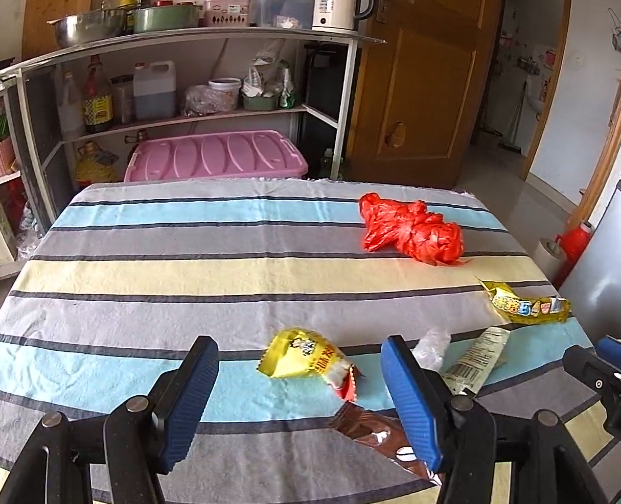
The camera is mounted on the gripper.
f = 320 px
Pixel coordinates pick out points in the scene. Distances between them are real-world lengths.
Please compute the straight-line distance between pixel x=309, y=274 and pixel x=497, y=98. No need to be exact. Around 3434 millimeters
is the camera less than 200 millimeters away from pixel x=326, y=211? No
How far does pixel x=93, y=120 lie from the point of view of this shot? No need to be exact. Around 824 millimeters
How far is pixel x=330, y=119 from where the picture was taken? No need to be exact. Around 1050 millimeters
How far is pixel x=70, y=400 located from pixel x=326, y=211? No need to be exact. Around 303 millimeters
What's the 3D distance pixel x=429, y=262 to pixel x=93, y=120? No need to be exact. Around 1122 millimeters
